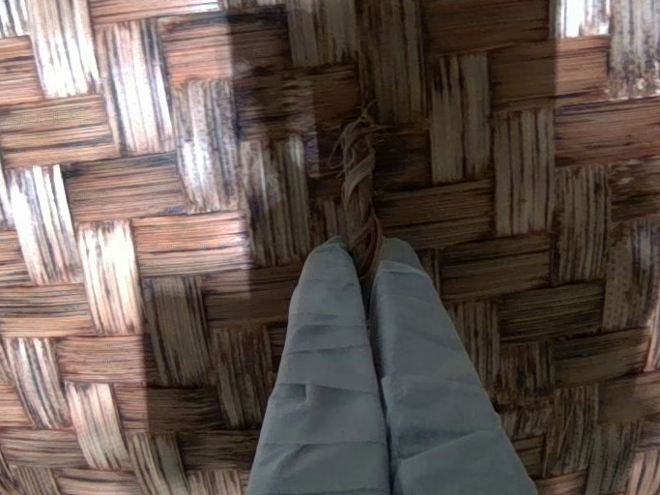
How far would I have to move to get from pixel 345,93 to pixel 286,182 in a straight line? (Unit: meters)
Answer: About 0.023 m, straight-line.
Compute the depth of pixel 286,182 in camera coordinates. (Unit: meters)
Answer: It's roughly 0.139 m from the lens.
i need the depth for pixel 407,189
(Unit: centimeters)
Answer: I'd estimate 14.2 cm.
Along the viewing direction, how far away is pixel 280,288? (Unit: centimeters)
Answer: 14.9 cm or so.
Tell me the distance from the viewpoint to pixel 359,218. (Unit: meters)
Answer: Roughly 0.134 m.
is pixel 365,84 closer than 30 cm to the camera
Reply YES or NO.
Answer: YES
